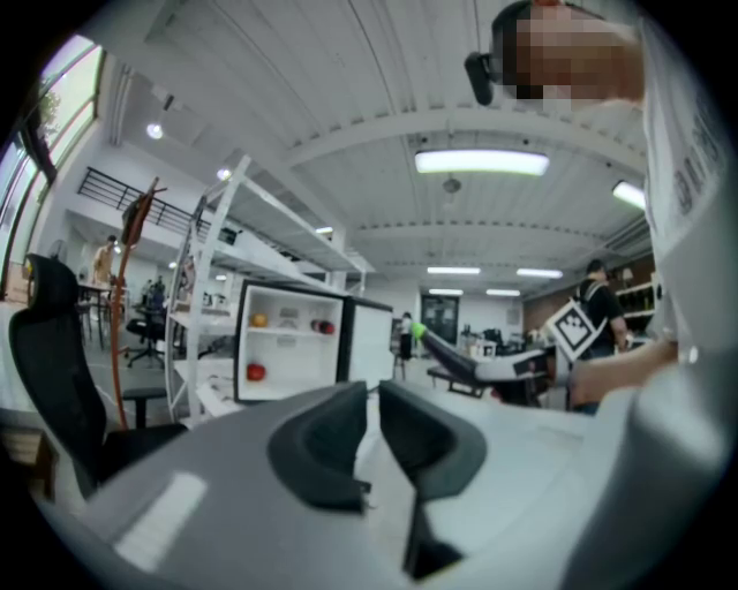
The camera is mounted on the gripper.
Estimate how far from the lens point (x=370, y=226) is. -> 3151 millimeters, roughly.
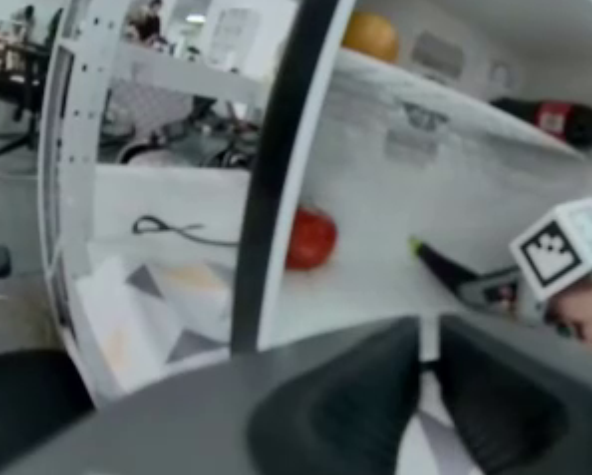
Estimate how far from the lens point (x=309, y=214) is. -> 378 millimeters, roughly.
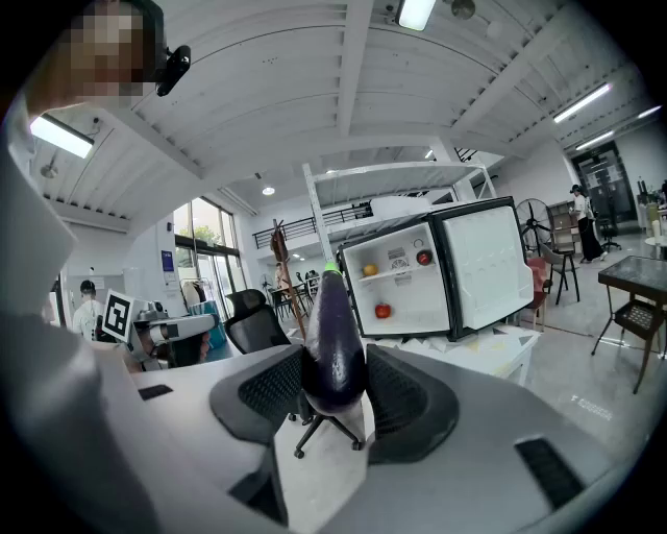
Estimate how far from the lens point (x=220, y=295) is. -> 4100 millimeters, roughly.
